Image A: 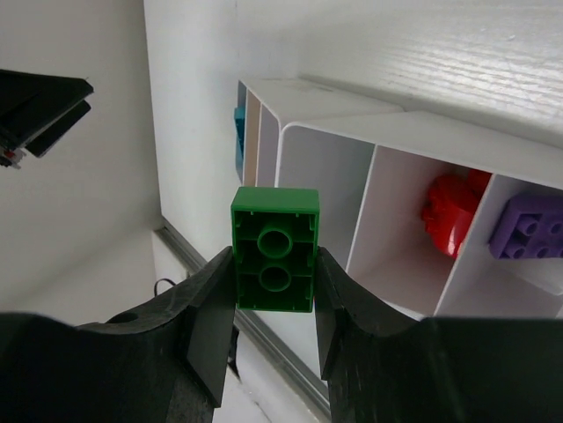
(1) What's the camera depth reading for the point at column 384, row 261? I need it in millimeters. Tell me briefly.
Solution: Close to 233 mm.
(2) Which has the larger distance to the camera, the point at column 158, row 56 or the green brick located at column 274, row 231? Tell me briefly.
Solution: It would be the point at column 158, row 56.
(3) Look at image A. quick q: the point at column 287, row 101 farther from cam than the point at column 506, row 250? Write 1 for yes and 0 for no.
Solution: 1
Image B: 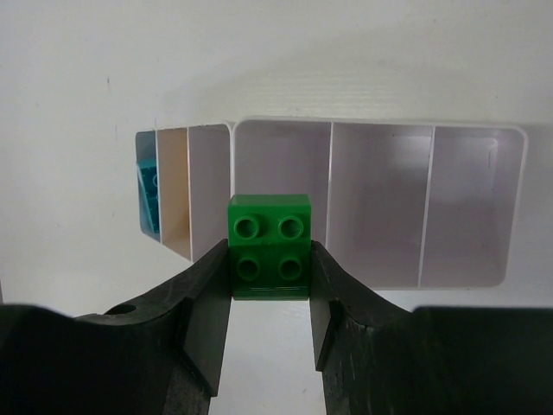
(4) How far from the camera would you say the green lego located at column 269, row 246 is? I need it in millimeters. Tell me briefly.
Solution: It's about 128 mm away.
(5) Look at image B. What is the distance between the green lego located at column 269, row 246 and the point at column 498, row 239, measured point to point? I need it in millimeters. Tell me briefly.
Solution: Roughly 210 mm in a straight line.
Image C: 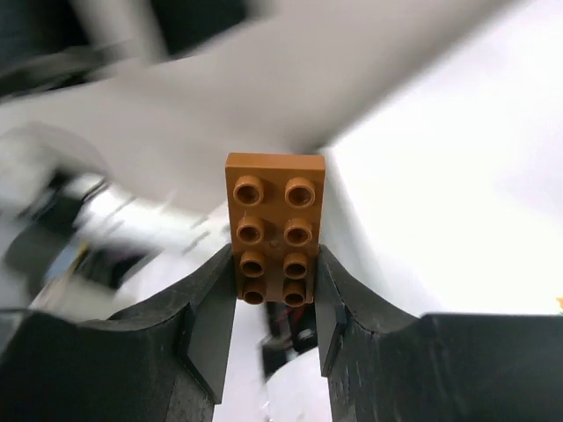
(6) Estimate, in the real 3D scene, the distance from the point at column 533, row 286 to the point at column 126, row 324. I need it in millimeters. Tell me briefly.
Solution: Somewhere around 379 mm.
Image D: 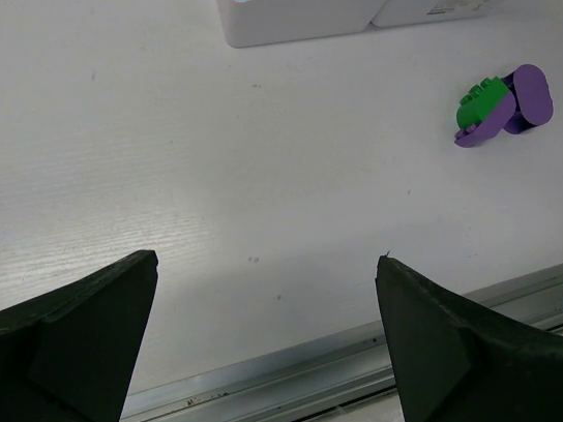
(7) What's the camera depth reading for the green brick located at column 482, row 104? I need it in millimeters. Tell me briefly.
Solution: 390 mm, roughly.
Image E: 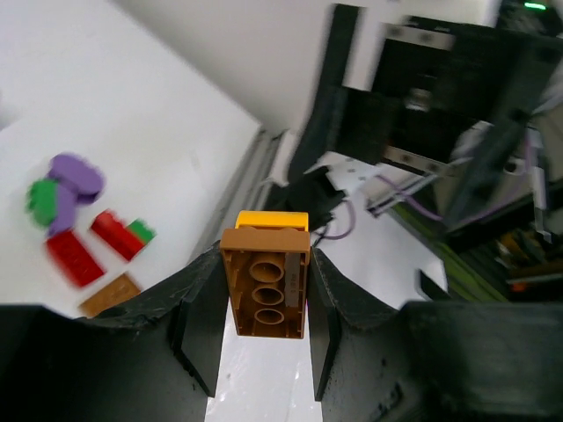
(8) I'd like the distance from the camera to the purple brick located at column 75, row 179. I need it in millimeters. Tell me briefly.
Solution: Looks like 408 mm.
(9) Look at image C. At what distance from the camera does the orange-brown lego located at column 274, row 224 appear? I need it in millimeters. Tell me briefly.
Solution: Its depth is about 118 mm.
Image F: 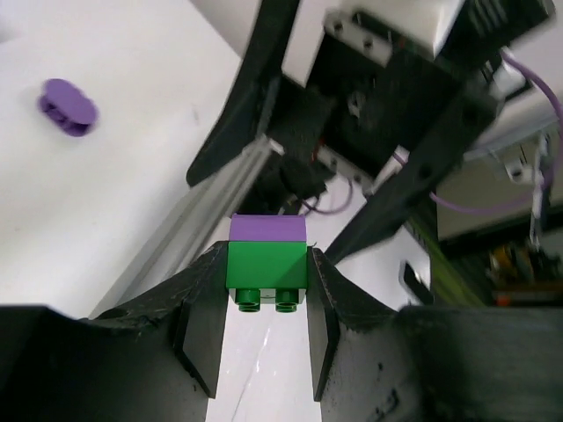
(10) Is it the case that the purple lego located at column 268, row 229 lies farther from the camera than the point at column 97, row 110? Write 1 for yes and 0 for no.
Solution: 0
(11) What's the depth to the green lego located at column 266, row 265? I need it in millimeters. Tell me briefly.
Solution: Close to 135 mm.
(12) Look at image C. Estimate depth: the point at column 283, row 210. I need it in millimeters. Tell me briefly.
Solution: I'd say 115 mm.
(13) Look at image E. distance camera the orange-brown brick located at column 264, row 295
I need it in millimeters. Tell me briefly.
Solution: Estimated at 148 mm.
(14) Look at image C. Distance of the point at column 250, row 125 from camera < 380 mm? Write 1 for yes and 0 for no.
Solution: 0
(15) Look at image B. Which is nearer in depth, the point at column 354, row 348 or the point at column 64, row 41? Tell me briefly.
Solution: The point at column 354, row 348 is the nearer one.
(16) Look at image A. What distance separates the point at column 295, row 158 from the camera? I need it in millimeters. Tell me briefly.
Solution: Its depth is about 204 mm.
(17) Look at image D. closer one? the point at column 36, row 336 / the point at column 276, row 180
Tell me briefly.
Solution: Looks like the point at column 36, row 336.
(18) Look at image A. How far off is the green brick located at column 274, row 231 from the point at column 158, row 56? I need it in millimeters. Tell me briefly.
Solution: It comes to 599 mm.
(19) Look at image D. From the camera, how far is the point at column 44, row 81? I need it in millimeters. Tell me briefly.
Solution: Looks like 344 mm.
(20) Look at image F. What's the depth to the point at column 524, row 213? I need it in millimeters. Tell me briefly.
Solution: 2972 mm or so.
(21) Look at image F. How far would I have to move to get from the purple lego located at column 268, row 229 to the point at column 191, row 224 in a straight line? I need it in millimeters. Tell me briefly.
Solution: Approximately 381 mm.
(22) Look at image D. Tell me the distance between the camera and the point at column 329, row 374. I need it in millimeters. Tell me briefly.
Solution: About 366 mm from the camera.
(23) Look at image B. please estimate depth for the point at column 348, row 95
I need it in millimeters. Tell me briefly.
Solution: About 285 mm from the camera.
